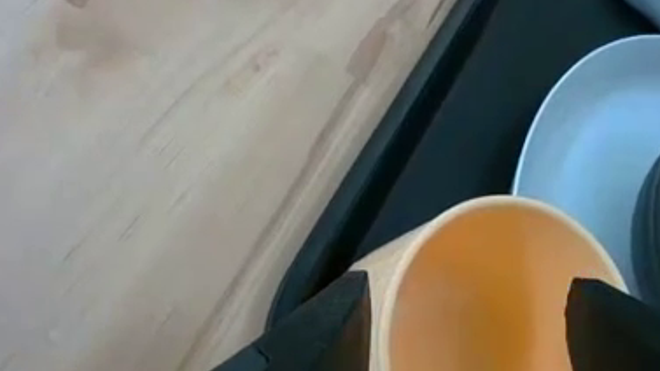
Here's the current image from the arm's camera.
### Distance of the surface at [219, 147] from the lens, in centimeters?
24.3 cm

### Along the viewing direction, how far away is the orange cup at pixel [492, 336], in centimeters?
22.3 cm

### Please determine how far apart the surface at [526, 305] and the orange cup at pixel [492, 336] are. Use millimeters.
26 mm

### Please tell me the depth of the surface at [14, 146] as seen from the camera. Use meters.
0.224 m

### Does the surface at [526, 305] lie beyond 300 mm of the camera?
no

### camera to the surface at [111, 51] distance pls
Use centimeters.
24.2 cm

